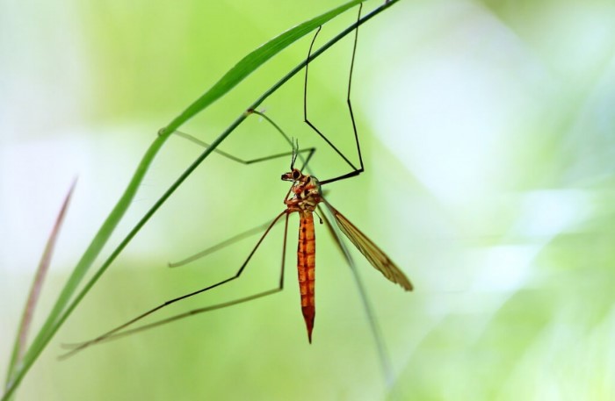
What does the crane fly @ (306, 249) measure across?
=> Looks like 3.4 cm.
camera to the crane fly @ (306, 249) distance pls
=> The crane fly @ (306, 249) sits about 8.9 cm away.
